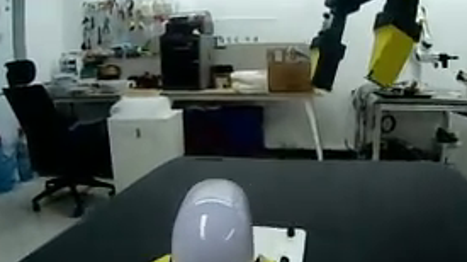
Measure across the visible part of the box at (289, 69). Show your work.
Real size ~ 31.5 cm
Edges: (289, 48), (289, 91)
Size in the image = 91 - 48 = 43 px
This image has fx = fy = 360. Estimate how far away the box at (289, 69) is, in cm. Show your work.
Depth = focal length * real size / size in the image = 360 * 31.5 / 43 = 263.7 cm
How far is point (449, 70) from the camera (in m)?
2.552
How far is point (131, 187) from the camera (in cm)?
68.3
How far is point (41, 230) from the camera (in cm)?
203.4
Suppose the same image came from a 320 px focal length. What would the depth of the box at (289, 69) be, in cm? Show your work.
Depth = focal length * real size / size in the image = 320 * 31.5 / 43 = 234.4 cm
